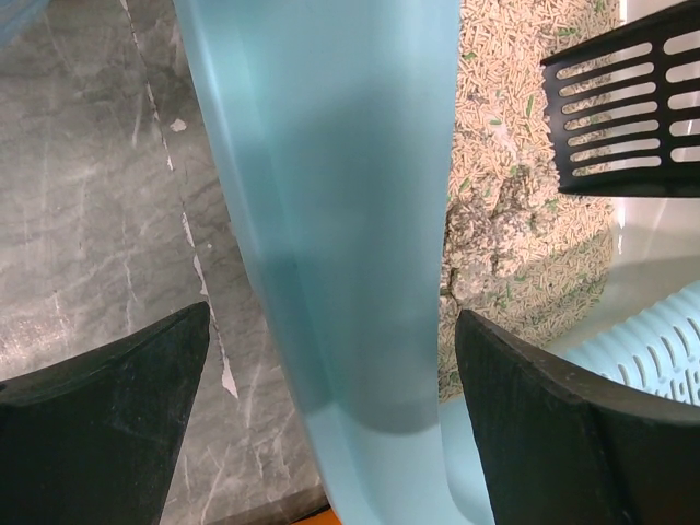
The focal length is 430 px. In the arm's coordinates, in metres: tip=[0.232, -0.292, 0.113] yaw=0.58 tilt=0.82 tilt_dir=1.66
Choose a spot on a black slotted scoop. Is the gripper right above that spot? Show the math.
Black slotted scoop: at (623, 88)
Going straight down, the gripper lands at: (331, 316)
Offset right in the image ≈ 0.220 m
Offset up in the image ≈ 0.107 m
Image right, in the arm's axes = (cos(yaw), sin(yaw)) = (cos(0.58), sin(0.58)) = (0.836, 0.548)
Image up, in the arm's axes = (-sin(yaw), cos(yaw)) = (-0.548, 0.836)
Move = offset right × image right + offset up × image up = 0.220 × (0.836, 0.548) + 0.107 × (-0.548, 0.836) = (0.125, 0.210) m
New position = tip + move = (0.232, -0.292) + (0.125, 0.210) = (0.357, -0.082) m
Length of the move = √(0.125² + 0.210²) = 0.244 m
Lined up (within 0.02 m)? 0.244 ≥ 0.02, so no
